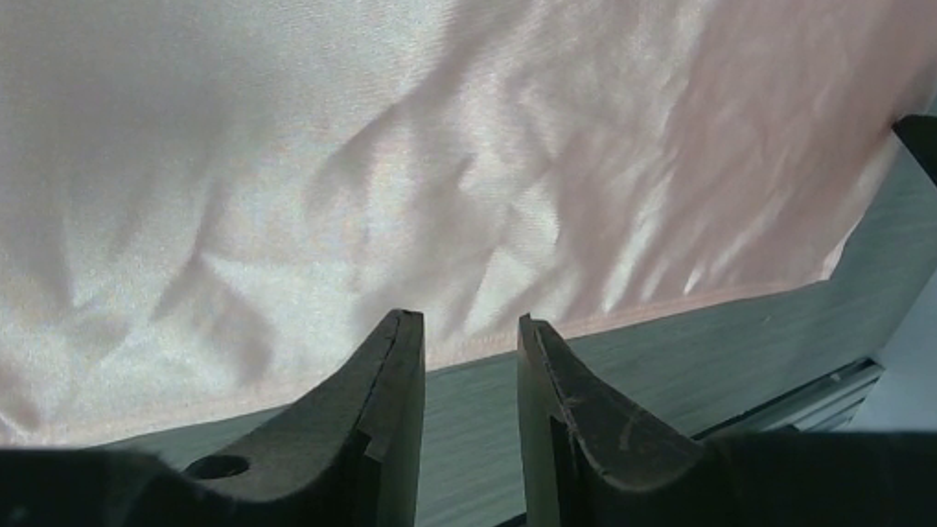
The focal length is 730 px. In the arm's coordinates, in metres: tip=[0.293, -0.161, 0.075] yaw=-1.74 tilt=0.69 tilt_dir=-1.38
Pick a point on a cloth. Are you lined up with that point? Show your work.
Cloth: pixel (264, 70)
Spot straight below the gripper: (322, 190)
Error right in the image ≈ -0.010 m
Error up in the image ≈ 0.036 m
Image right, in the arm's axes = (cos(yaw), sin(yaw)) = (cos(-1.74), sin(-1.74)) = (-0.168, -0.986)
Image up, in the arm's axes = (-sin(yaw), cos(yaw)) = (0.986, -0.168)
Move = error right × image right + error up × image up = -0.010 × (-0.168, -0.986) + 0.036 × (0.986, -0.168) = (0.037, 0.004) m
Goal = tip + move = (0.293, -0.161) + (0.037, 0.004) = (0.330, -0.157) m
Distance to move = √(0.037² + 0.004²) = 0.037 m
Lined up (within 0.02 m)? 0.037 ≥ 0.02, so no
